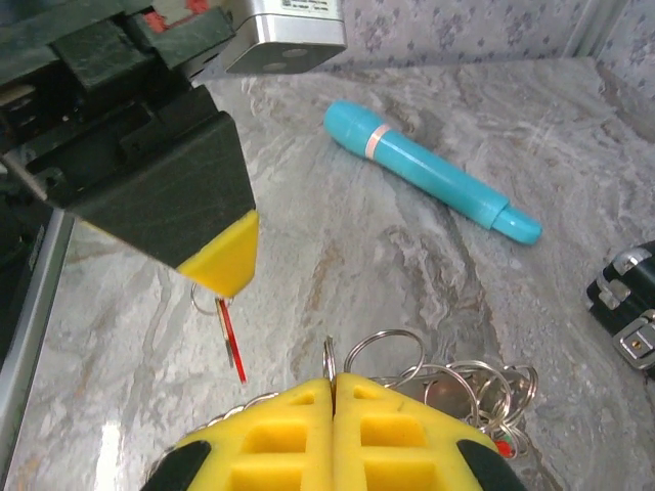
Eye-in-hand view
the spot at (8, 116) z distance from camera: 9.4 cm
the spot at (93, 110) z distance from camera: 10.6 cm
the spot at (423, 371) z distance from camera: 26.9 cm
